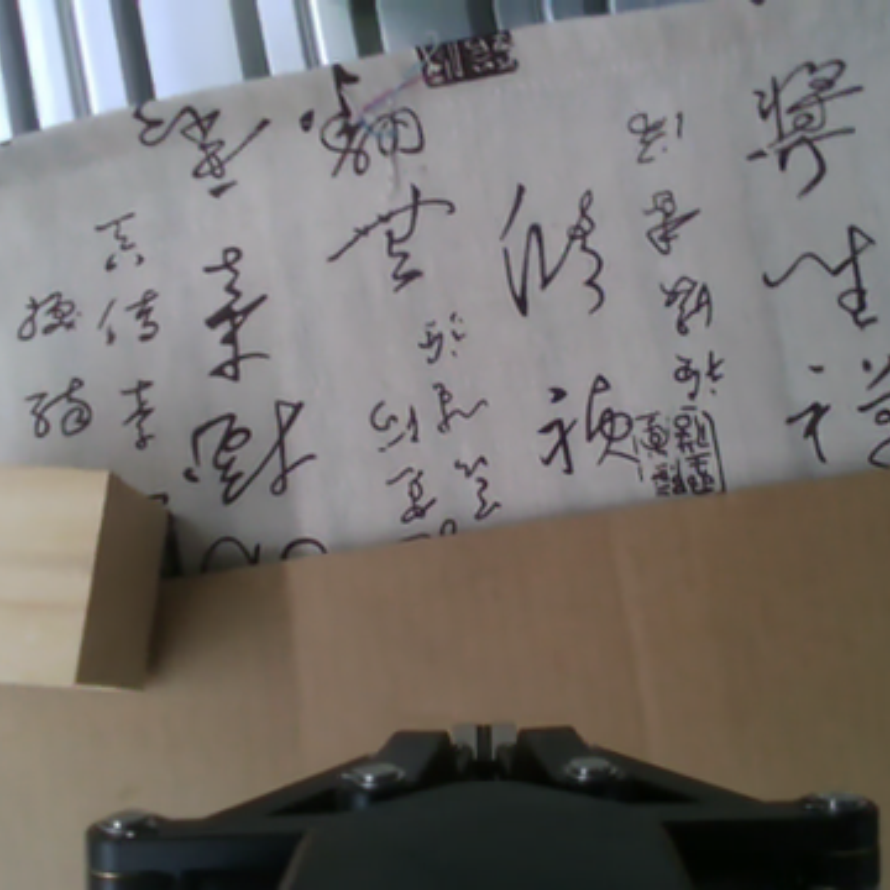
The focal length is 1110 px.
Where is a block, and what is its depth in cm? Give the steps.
Location: (16, 572)
Endpoints: (4, 680), (20, 468)
Apparent span = sqrt((20 - 4)^2 + (680 - 468)^2) = 213 px
Physical span: about 5.8 cm
Distance = focal length * physical span / apparent span = 1110 * 5.8 / 213 = 30.2 cm
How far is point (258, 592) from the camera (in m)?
0.36
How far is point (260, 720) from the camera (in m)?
0.36
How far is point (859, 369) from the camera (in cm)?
38.1
